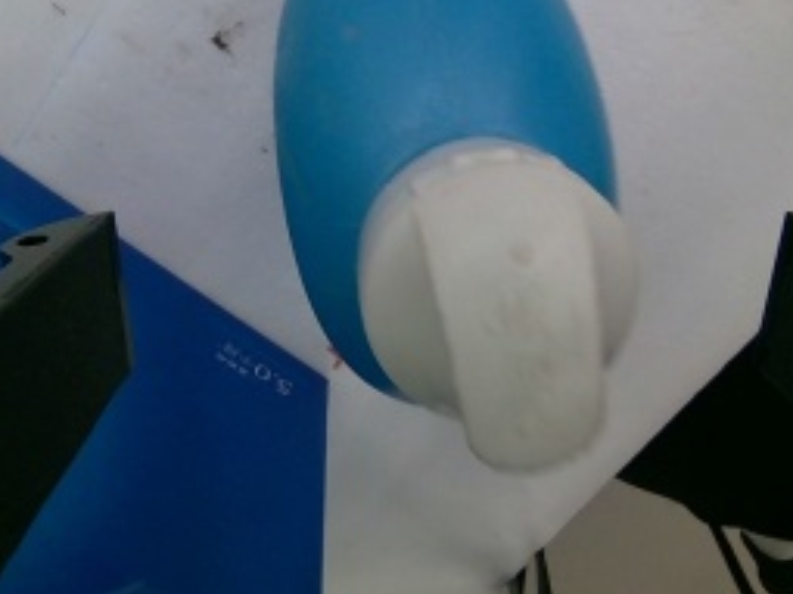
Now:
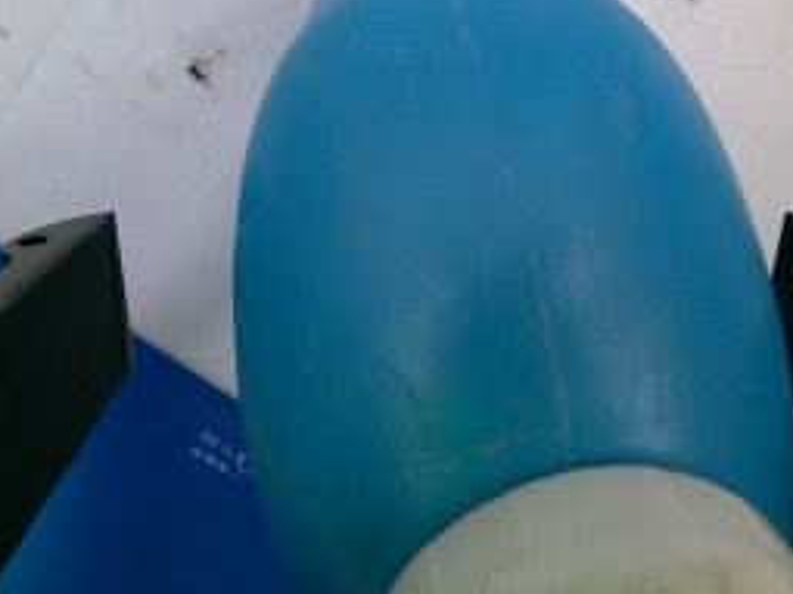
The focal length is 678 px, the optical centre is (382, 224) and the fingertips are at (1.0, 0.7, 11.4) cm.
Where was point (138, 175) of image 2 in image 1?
[170, 130]
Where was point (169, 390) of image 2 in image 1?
[194, 312]
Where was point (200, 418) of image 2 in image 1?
[221, 333]
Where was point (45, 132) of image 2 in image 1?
[93, 94]
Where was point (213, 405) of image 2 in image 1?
[232, 328]
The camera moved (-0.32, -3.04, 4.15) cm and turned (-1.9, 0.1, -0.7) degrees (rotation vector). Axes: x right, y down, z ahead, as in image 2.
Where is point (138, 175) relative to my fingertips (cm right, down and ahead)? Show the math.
In image 1: (170, 130)
Lens distortion: small
With the camera's turn undone = (170, 130) rotated by (1.9, -0.1, 0.7) degrees = (169, 104)
Shift in y = 104 - 175 = -71 px
Pixels from centre = 104 - 224 = -120 px
Depth = (focal length * move down - pixels from centre * move ahead) / shift = (678 * (-3.04) - (-120) * 4.15) / (-71) = (-2061.12 - (-498)) / (-71) = -1563.12 / (-71) = 22.0 cm
Right of the camera = (x - centre x) * depth / focal length = (138 - 382) * 22.0 / 678 = -7.9 cm
Down from the camera = (y - centre y) * depth / focal length = (175 - 224) * 22.0 / 678 = -1.6 cm
From the fingertips = (right, down, depth) - fingertips = (-7.9, -1.6, 22.0) - (1.0, 0.7, 11.4) = (-8.9, -2.3, 10.6) cm
Between the fingers? no
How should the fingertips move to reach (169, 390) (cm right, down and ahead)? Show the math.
In image 1: (194, 312)
Lens distortion: small
With the camera's turn undone = (194, 312) rotated by (1.9, -0.1, 0.7) degrees = (192, 287)
Shift in y = 287 - 390 = -103 px
Pixels from centre = 287 - 224 = 63 px
Depth = (focal length * move down - pixels from centre * move ahead) / shift = (678 * (-3.04) - 63 * 4.15) / (-103) = (-2061.12 - 261.45) / (-103) = -2322.57 / (-103) = 22.5 cm
Right of the camera = (x - centre x) * depth / focal length = (169 - 382) * 22.5 / 678 = -7.1 cm
Down from the camera = (y - centre y) * depth / focal length = (390 - 224) * 22.5 / 678 = 5.5 cm
From the fingertips = (right, down, depth) - fingertips = (-7.1, 5.5, 22.5) - (1.0, 0.7, 11.4) = (-8.1, 4.8, 11.1) cm
Between the fingers? no
